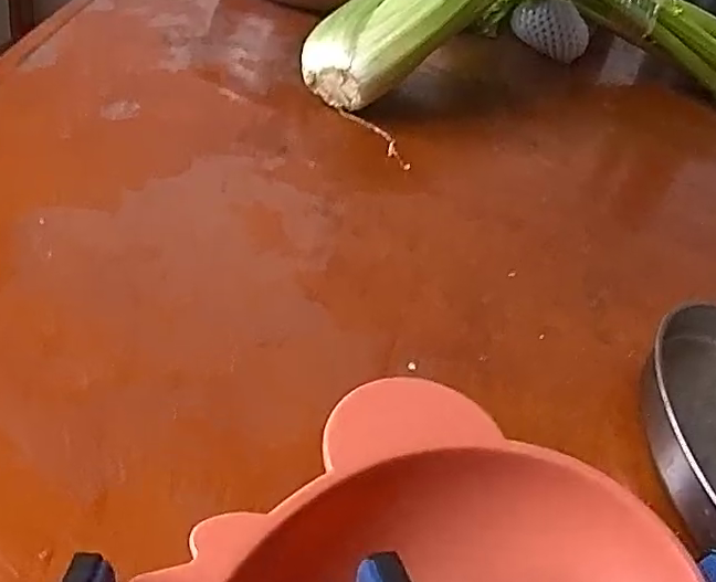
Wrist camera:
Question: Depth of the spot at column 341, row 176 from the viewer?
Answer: 29.1 cm

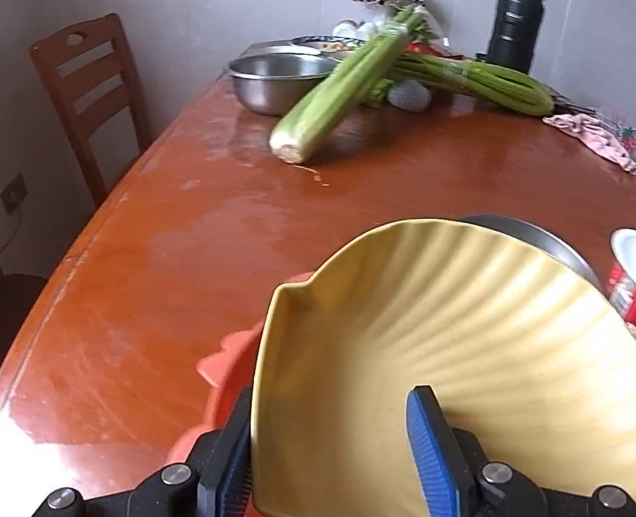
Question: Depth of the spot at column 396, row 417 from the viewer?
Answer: 12.2 cm

